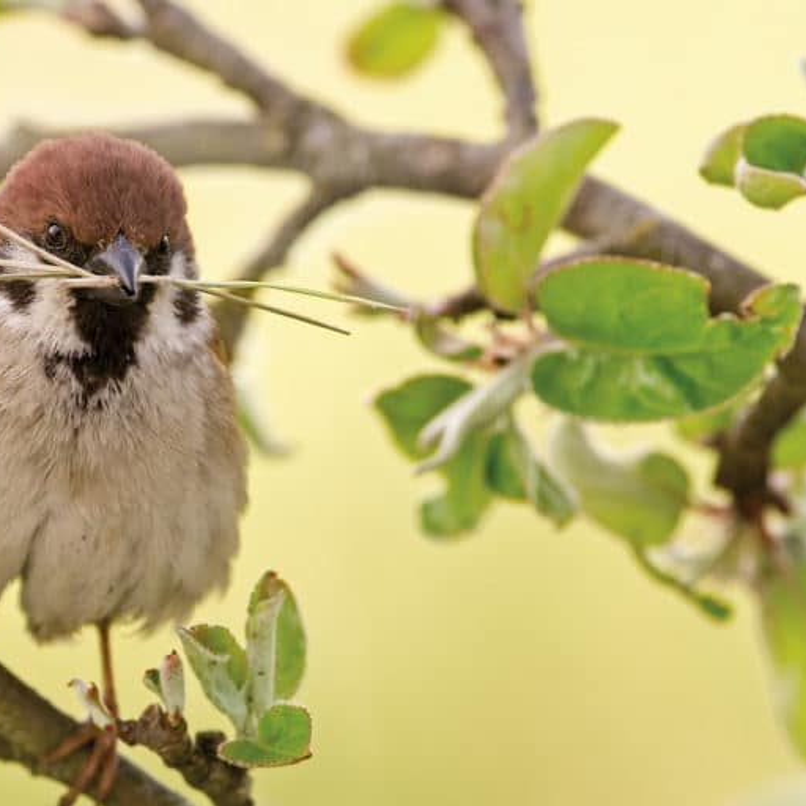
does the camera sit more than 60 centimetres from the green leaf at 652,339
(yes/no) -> no
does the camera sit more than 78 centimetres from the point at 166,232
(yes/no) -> no
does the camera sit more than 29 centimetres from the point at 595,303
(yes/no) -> yes
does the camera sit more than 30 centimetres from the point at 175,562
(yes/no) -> yes
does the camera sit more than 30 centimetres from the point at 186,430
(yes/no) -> yes
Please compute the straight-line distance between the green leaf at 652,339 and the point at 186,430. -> Around 0.113 metres, point to point.
